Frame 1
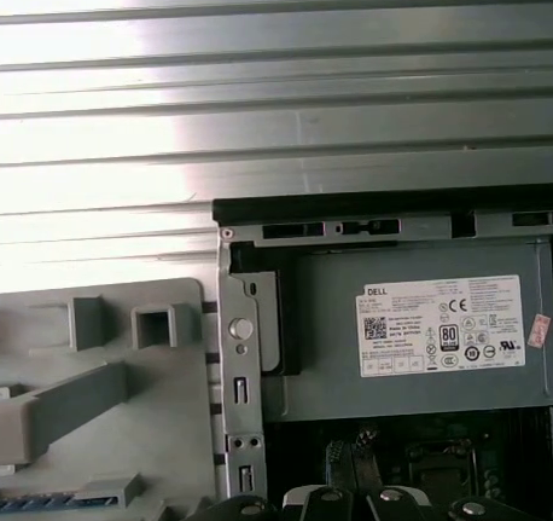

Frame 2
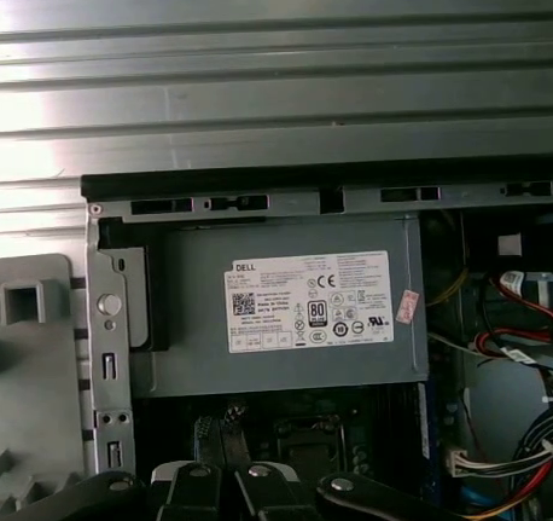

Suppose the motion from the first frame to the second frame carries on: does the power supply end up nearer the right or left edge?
Left
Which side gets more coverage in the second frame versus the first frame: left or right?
Right
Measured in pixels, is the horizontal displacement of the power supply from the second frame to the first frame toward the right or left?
Right
